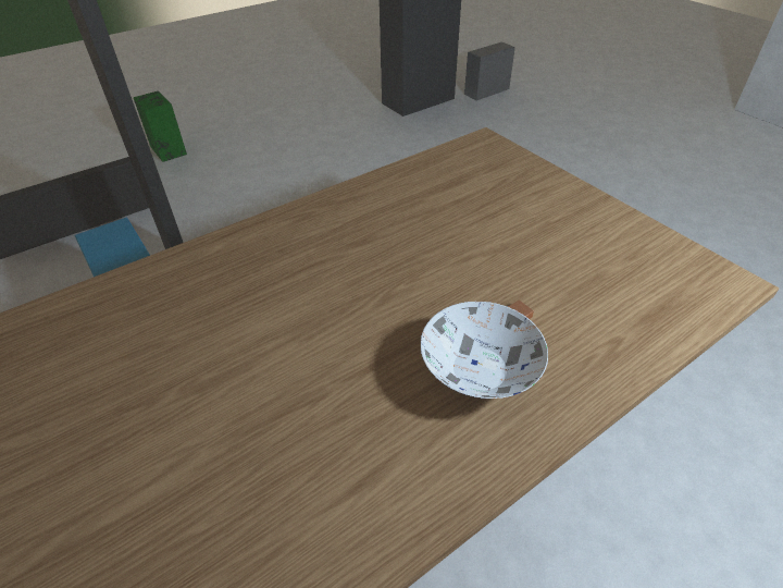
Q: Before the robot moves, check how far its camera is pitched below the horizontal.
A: 44 degrees
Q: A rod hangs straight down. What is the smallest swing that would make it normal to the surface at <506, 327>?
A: 46 degrees
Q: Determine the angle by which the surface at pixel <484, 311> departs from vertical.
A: 42 degrees
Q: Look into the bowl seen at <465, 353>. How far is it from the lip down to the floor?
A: 6.2 cm
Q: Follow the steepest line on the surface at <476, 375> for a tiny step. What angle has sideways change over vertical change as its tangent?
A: 90 degrees
